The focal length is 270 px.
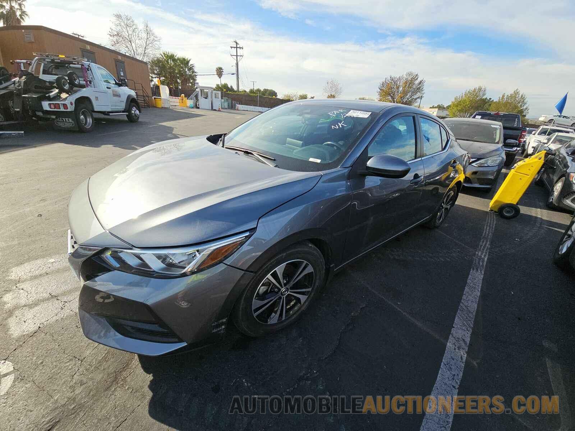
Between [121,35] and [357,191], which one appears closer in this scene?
[357,191]

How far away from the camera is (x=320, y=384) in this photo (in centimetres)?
176

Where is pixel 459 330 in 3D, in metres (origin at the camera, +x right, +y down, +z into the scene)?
(1.44, 0.96, 2.31)

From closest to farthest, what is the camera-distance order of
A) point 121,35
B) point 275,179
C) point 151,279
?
point 151,279 → point 275,179 → point 121,35

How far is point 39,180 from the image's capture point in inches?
187

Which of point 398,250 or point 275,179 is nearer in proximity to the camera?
point 275,179

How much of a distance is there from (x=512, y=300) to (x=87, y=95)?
39.6 ft

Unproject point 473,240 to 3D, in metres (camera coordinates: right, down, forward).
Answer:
(2.69, 0.36, 3.99)

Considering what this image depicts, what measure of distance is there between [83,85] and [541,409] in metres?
12.7

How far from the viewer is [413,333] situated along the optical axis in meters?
2.22

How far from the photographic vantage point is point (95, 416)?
1.49 meters

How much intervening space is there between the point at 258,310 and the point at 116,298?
832 millimetres

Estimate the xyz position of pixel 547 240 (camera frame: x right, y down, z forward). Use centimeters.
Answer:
(392, 38, 414)

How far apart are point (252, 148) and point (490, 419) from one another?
102 inches

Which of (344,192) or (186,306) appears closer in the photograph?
(186,306)

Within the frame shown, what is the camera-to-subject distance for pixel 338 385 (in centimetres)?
177

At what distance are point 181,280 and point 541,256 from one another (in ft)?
14.7

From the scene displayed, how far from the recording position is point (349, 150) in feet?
7.37

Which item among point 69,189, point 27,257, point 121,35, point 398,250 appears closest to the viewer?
point 27,257

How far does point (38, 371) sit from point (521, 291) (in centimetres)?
416

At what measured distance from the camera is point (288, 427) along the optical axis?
5.03 feet

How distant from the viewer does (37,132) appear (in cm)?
927

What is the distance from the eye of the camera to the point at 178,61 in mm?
40969
